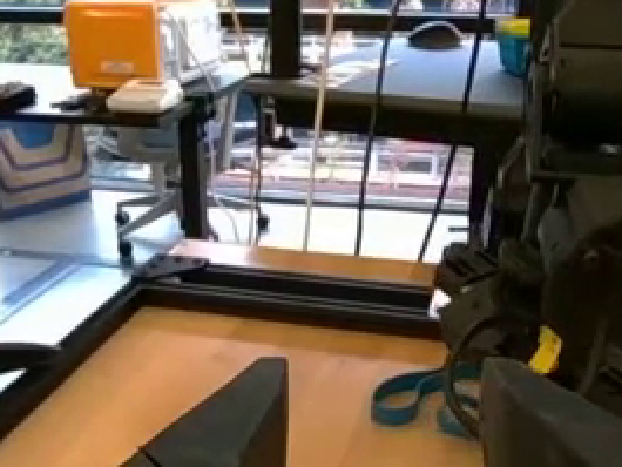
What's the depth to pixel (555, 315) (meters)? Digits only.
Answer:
0.403
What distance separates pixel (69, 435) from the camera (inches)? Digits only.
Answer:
21.5
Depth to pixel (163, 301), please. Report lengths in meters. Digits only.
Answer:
0.738
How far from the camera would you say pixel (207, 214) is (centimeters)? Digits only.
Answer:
257.5
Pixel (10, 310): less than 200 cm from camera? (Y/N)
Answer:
N
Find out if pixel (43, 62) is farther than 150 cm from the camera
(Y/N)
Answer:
Y
